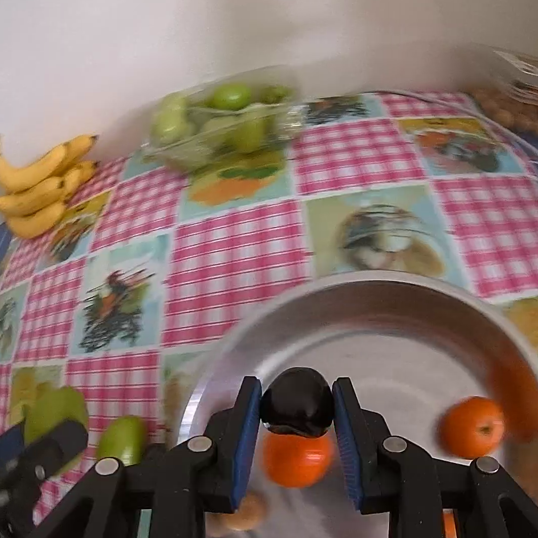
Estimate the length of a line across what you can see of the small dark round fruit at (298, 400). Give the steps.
Actual size ~ 2.6 cm
Endpoints: (294, 435), (302, 367)
Apparent size = sqrt((302 - 294)**2 + (435 - 367)**2) = 68 px
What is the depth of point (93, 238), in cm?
30.8
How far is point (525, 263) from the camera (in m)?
0.20
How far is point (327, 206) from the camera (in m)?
0.26
